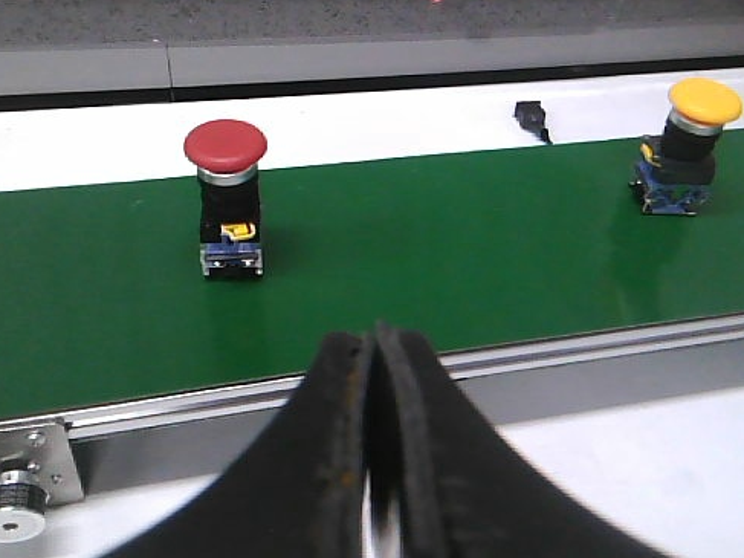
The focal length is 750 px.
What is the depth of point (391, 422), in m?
0.097
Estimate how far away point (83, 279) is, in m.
0.377
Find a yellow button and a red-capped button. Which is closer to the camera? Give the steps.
Yellow button: pixel (705, 101), depth: about 40.3 cm
Red-capped button: pixel (223, 147), depth: about 34.5 cm
Comparison: 34.5 < 40.3
Closer: red-capped button
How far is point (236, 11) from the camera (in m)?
0.564
